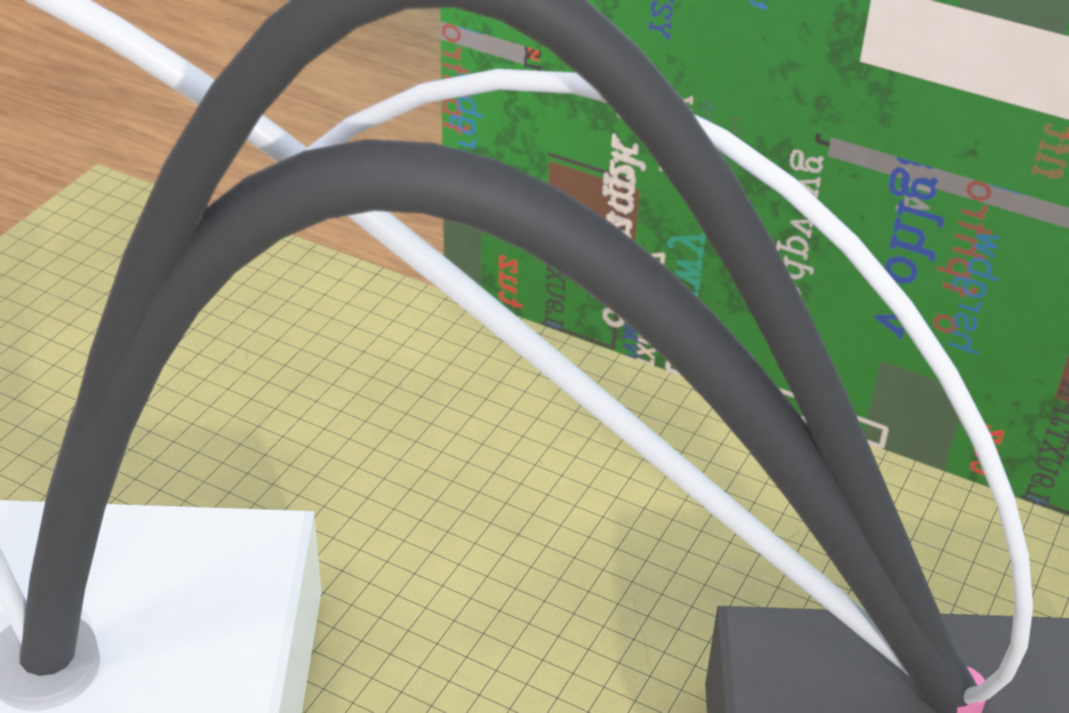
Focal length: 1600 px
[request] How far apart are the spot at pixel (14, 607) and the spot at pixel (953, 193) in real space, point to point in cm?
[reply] 51.3
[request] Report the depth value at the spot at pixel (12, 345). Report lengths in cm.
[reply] 52.3
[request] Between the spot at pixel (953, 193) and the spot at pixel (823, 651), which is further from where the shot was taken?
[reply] spot at pixel (953, 193)
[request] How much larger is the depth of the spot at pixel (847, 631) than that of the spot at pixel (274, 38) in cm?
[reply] 14.6
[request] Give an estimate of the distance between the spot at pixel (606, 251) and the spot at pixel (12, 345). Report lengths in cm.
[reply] 30.4
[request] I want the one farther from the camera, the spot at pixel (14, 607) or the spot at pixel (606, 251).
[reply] spot at pixel (14, 607)
